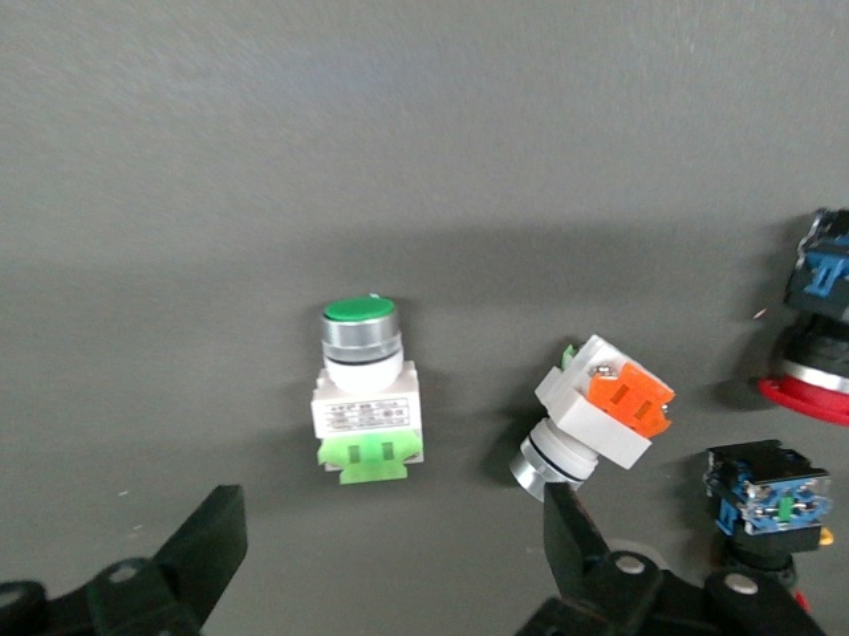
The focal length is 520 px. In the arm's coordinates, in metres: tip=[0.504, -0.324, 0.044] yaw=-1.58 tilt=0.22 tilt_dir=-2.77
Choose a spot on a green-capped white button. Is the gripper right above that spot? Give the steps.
Green-capped white button: at (361, 384)
Where the gripper would land: (394, 477)
Error right in the picture ≈ -0.010 m
Error up in the picture ≈ 0.036 m
Picture right, in the arm's axes = (cos(yaw), sin(yaw)) = (cos(-1.58), sin(-1.58)) = (-0.009, -1.000)
Picture up, in the arm's axes = (-sin(yaw), cos(yaw)) = (1.000, -0.009)
Move = error right · picture right + error up · picture up = -0.010 · (-0.009, -1.000) + 0.036 · (1.000, -0.009) = (0.036, 0.010) m
New position = tip + move = (0.504, -0.324) + (0.036, 0.010) = (0.540, -0.314) m
Distance to move = √(0.036² + 0.010²) = 0.037 m
Lined up (within 0.02 m)? 0.037 ≥ 0.02, so no
